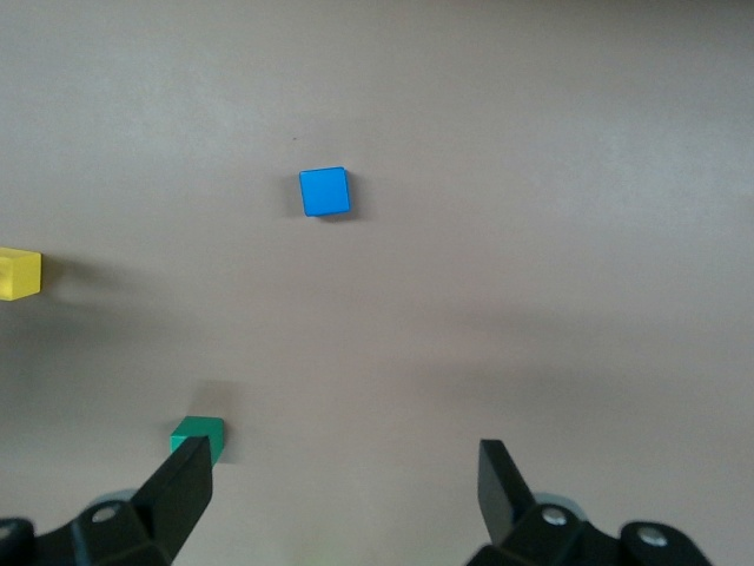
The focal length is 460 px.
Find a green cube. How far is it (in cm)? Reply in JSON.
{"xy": [210, 427], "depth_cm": 57.9}
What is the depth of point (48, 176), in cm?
53.3
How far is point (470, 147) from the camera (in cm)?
54.4
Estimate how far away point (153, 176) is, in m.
0.54
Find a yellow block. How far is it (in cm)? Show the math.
Location: (19, 265)
Opposite edges: (20, 250), (20, 297)
Span in the image = 297 - 250 = 47 px
Physical span ≈ 5.5 cm
Depth = focal length · physical span / span in the image = 460 · 5.5 / 47 = 53.8 cm
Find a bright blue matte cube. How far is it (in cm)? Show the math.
Location: (323, 185)
Opposite edges: (301, 194), (348, 188)
Span in the image = √((348 - 301)² + (194 - 188)²) = 47 px
Physical span ≈ 5.2 cm
Depth = focal length · physical span / span in the image = 460 · 5.2 / 47 = 50.9 cm
